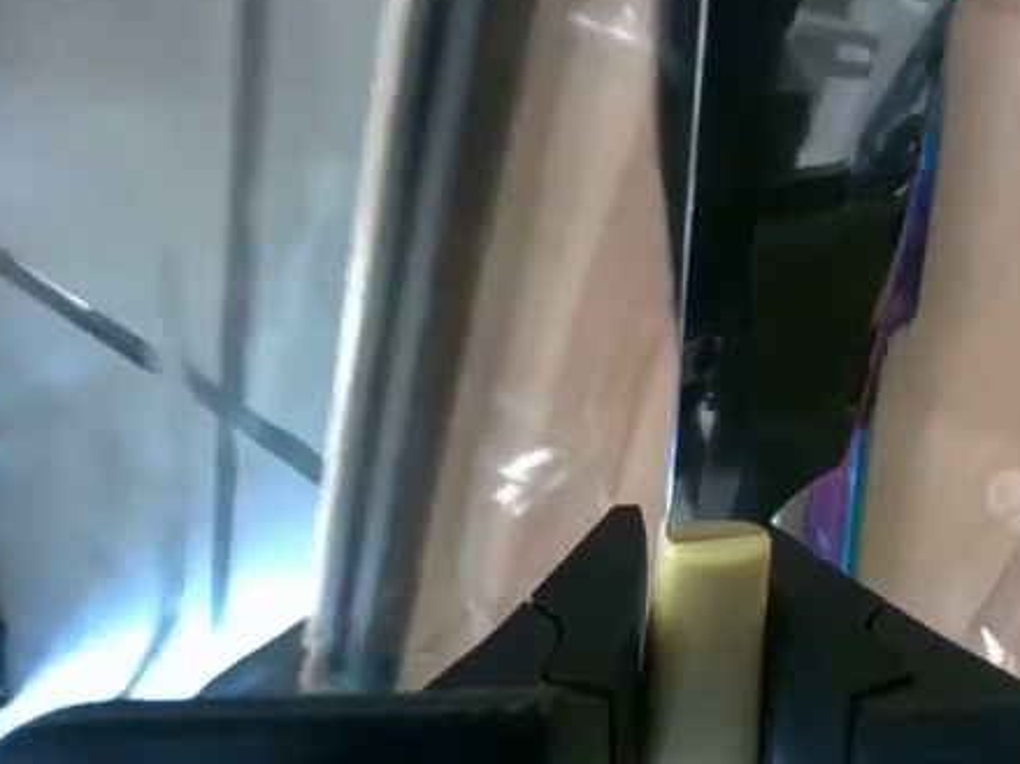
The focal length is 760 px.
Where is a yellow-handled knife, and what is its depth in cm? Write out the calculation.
Location: (702, 660)
Edges: (650, 668), (761, 674)
Apparent span = √((761 − 650)² + (674 − 668)²) = 111 px
True span ≈ 1.2 cm
Depth = focal length × true span / apparent span = 760 × 1.2 / 111 = 8.2 cm
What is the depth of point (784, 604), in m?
0.08
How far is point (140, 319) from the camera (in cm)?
172.9
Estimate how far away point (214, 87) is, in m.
1.41
